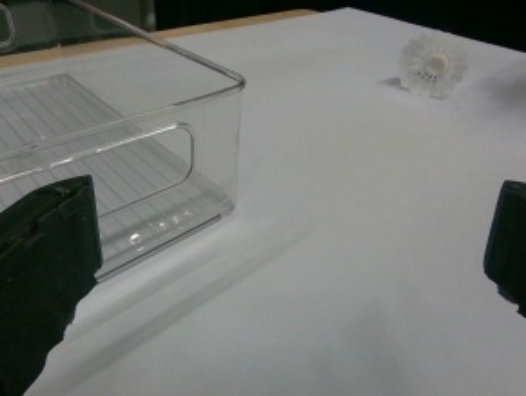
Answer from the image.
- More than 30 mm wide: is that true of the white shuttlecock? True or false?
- true
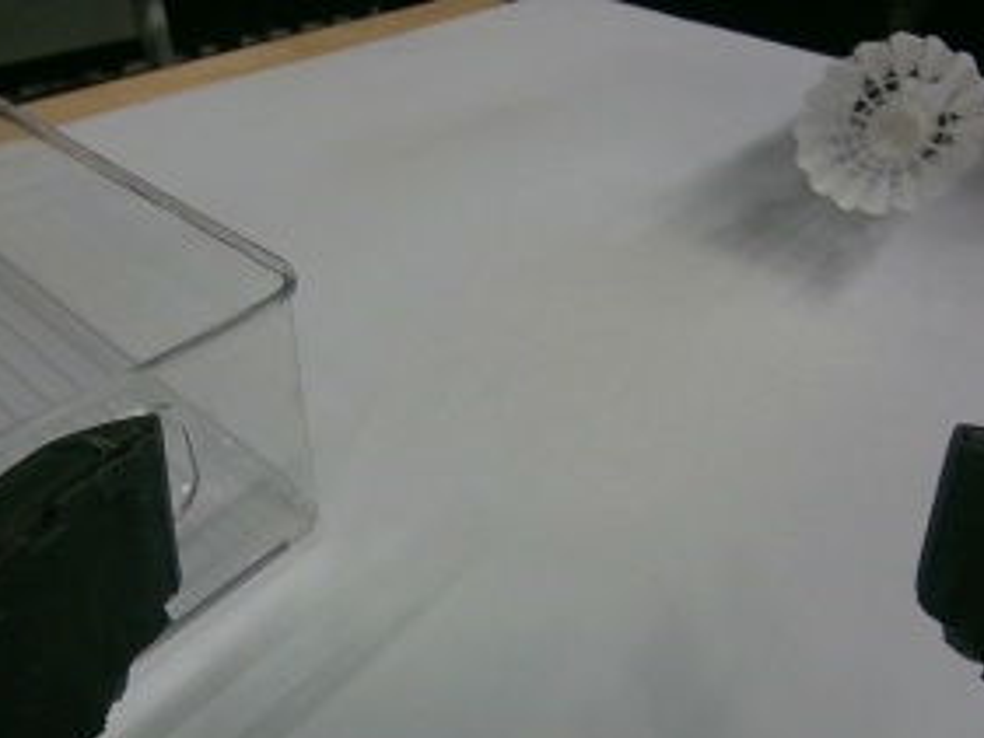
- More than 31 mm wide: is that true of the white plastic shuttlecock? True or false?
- true
